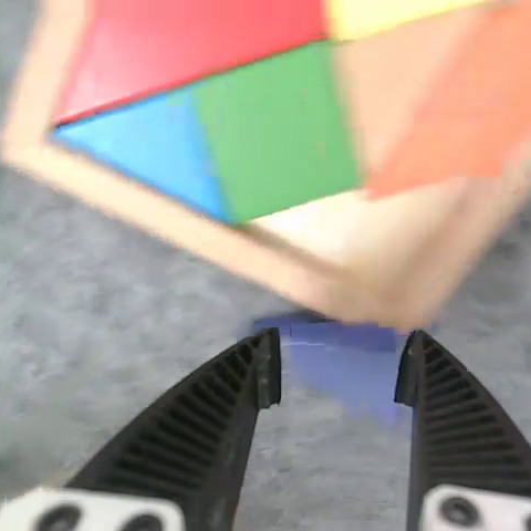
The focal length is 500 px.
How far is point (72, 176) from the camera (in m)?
0.135
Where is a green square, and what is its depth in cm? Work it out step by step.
Location: (271, 115)
Edge pixels: (258, 62), (301, 203)
Span in pixels = √((301 - 258)² + (203 - 62)²) = 147 px
Real span ≈ 3.8 cm
Depth = focal length · real span / span in pixels = 500 · 3.8 / 147 = 12.9 cm
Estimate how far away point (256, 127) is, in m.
0.131
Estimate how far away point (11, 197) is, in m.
0.141
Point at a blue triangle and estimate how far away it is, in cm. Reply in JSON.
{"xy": [151, 138], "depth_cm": 13.3}
